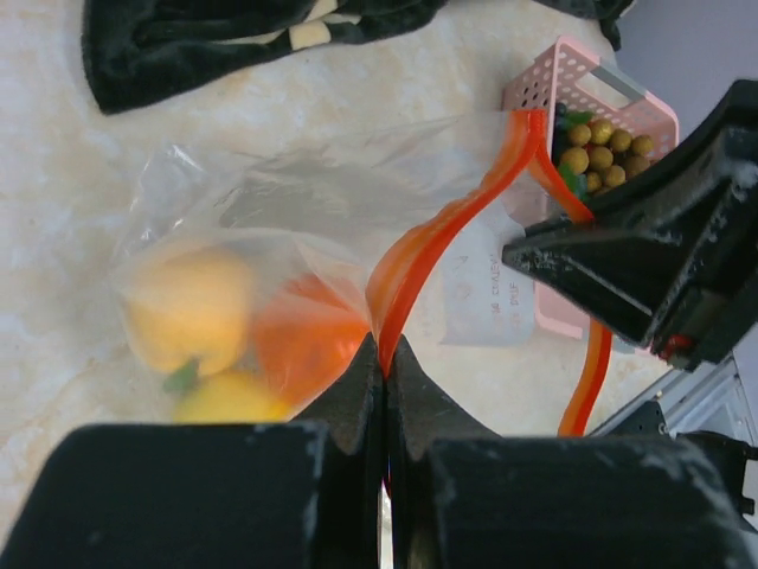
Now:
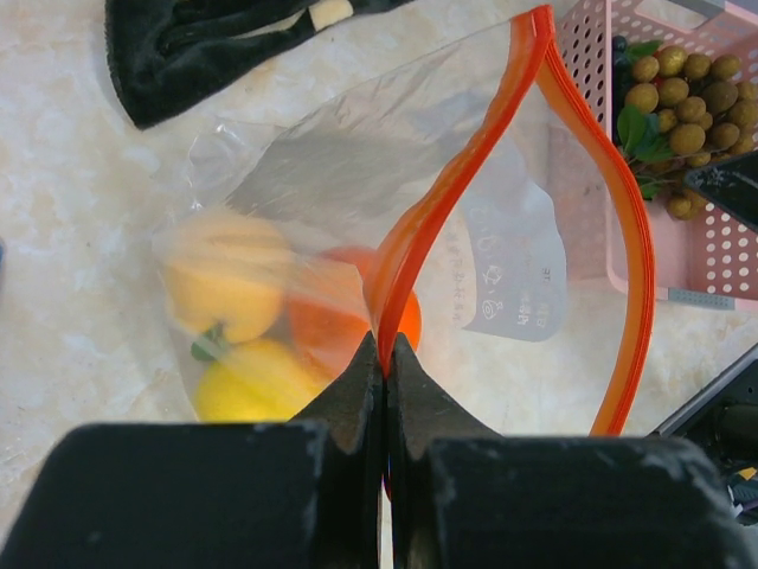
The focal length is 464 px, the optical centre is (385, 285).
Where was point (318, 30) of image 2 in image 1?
[294, 49]
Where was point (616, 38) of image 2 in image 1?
[558, 104]
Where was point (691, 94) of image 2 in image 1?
[614, 163]
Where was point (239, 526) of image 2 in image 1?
on the gripper
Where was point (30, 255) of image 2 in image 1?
out of view
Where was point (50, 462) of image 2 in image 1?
on the gripper
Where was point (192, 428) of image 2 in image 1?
on the gripper
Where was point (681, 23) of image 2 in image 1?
[611, 101]
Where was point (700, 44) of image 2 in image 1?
[624, 122]
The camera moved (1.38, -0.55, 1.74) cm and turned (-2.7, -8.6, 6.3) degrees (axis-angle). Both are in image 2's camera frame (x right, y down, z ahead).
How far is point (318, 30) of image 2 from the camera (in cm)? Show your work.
Match in image 1: (294, 49)
Lens distortion: small
With the camera's turn undone = (294, 49) rotated by (2.7, 8.6, -6.3) degrees = (337, 34)
Disparity in x = 337 − 318 = 19 px
Pixels from centre = 337 − 385 = -48 px
Depth = (focal length × move right − pixels from centre × move ahead) / disparity = (464 × 1.38 − (-48) × 1.74) / 19 = (640.32 − (-83.52)) / 19 = 723.84 / 19 = 38.1 cm
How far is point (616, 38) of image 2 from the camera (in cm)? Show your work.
Match in image 1: (558, 104)
Lens distortion: small
With the camera's turn undone = (558, 104) rotated by (2.7, 8.6, -6.3) degrees = (623, 41)
Disparity in x = 623 − 616 = 7 px, too small to triangulate
Depth ≈ 43.4 cm
